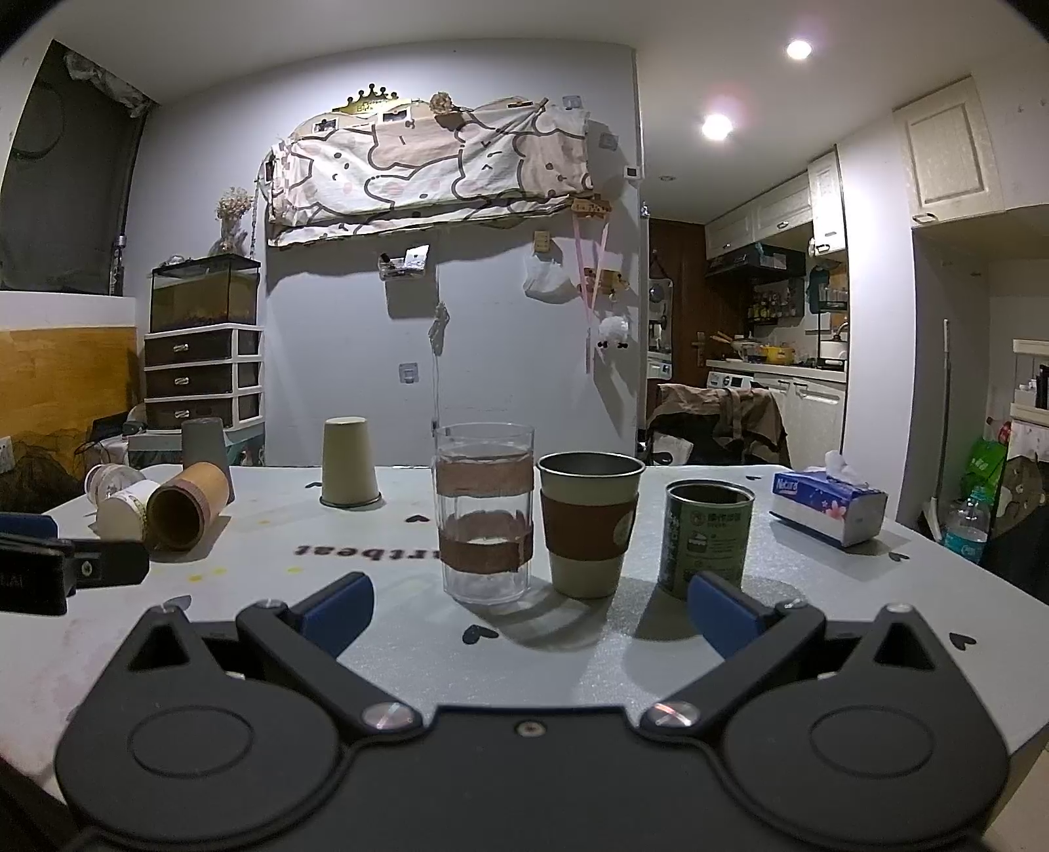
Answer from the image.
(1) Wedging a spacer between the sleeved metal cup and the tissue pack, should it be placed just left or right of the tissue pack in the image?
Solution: left
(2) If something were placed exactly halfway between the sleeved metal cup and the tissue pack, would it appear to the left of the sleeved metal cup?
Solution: no
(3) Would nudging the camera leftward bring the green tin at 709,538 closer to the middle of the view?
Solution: no
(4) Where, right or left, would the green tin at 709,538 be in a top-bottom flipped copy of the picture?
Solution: right
